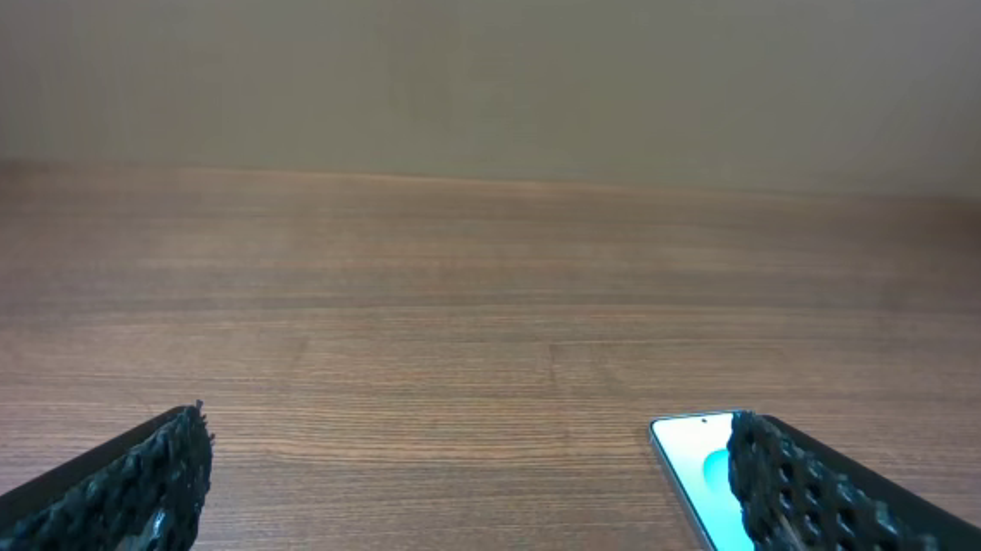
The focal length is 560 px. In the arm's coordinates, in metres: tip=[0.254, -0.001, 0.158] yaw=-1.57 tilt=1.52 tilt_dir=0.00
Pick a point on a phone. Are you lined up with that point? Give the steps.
Phone: at (689, 438)
Going straight down, the gripper lands: below the image
Offset right in the image ≈ 0.127 m
Offset up in the image ≈ 0.151 m
Image right, in the arm's axes = (cos(yaw), sin(yaw)) = (cos(-1.57), sin(-1.57)) = (0.001, -1.000)
Image up, in the arm's axes = (-sin(yaw), cos(yaw)) = (1.000, 0.001)
Move = offset right · image right + offset up · image up = 0.127 · (0.001, -1.000) + 0.151 · (1.000, 0.001) = (0.151, -0.127) m
Goal = tip + move = (0.254, -0.001) + (0.151, -0.127) = (0.405, -0.128) m
Distance to move = √(0.151² + (-0.127)²) = 0.197 m
Lined up (within 0.02 m)? 0.197 ≥ 0.02, so no
